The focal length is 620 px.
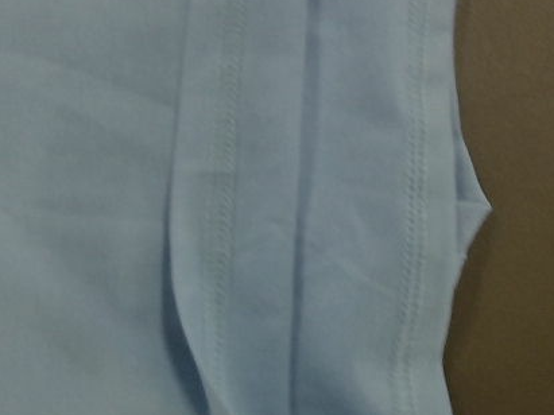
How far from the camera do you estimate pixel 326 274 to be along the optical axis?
207mm

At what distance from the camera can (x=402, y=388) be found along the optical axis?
20.1cm

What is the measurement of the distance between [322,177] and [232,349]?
6.5 cm

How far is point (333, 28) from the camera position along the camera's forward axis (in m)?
0.218

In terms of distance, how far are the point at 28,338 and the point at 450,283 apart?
0.139 m

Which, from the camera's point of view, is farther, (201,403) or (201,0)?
(201,0)

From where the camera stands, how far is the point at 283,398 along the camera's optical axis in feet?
0.661

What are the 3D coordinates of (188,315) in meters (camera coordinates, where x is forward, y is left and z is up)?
(0.206, 0.029, -0.036)

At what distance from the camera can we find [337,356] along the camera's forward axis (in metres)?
0.203

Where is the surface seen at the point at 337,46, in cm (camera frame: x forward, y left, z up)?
(21.7, -2.1, 5.6)

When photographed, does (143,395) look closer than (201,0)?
Yes

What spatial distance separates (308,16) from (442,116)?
0.059m

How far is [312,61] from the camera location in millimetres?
217

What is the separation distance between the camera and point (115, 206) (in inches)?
8.30

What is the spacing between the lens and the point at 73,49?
0.218 m

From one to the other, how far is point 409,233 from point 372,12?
0.078m

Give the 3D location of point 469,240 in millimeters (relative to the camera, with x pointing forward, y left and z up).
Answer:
(210, -66, -11)

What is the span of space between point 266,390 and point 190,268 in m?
0.047

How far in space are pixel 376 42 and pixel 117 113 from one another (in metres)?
0.092

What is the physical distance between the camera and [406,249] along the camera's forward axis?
207mm
